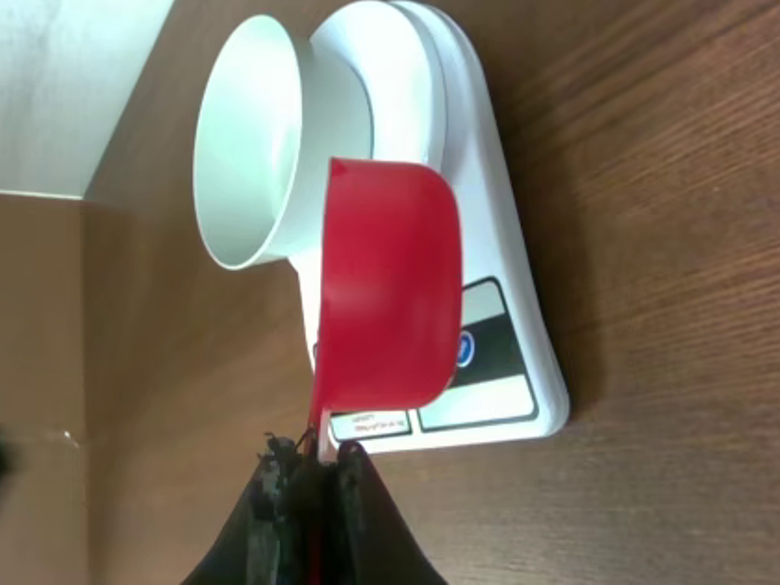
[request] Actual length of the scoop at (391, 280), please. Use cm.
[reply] Approximately 4.9 cm.
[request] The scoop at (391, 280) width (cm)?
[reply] Approximately 2.5 cm.
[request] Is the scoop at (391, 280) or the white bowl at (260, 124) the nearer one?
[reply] The scoop.
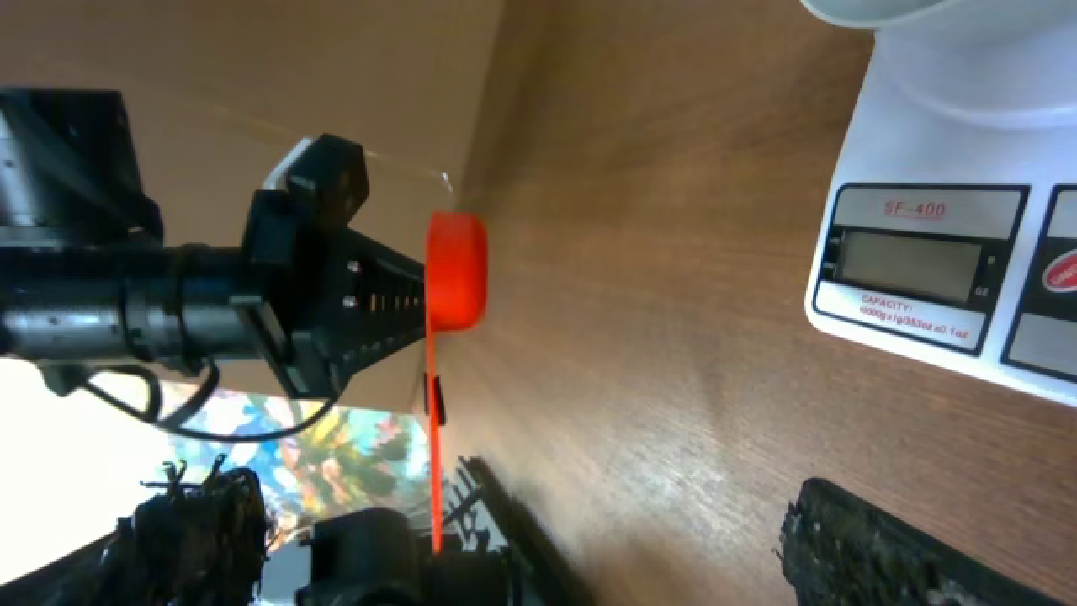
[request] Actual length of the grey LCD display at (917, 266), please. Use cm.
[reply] Approximately 4.8 cm.
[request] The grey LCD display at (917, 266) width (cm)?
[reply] Approximately 2.0 cm.
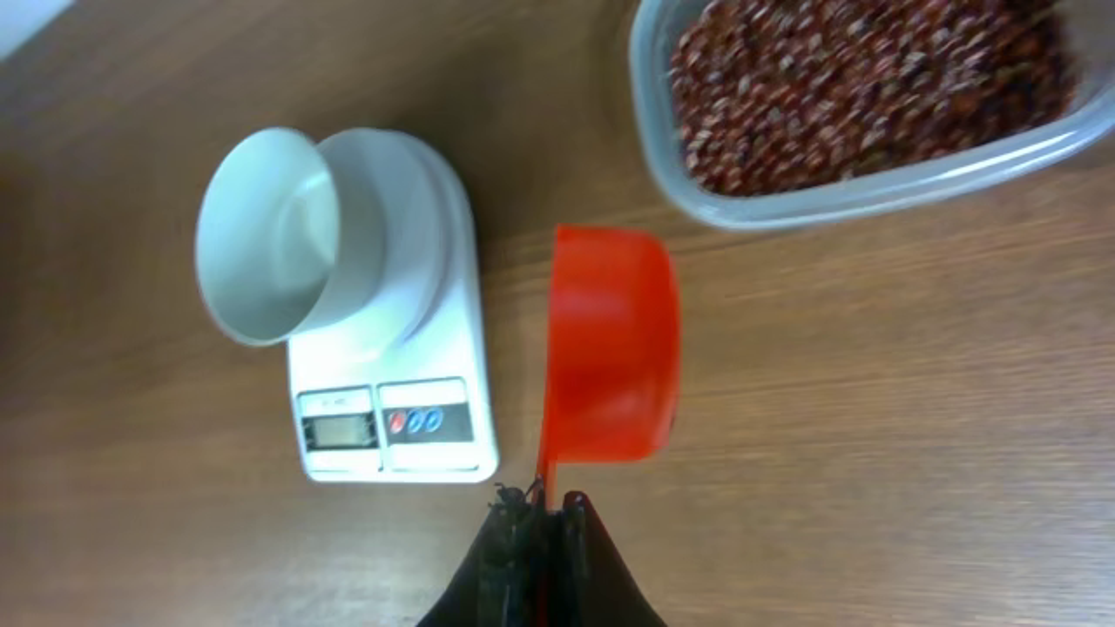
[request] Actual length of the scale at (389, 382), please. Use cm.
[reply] Approximately 21.8 cm.
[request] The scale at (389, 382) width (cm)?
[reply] Approximately 15.1 cm.
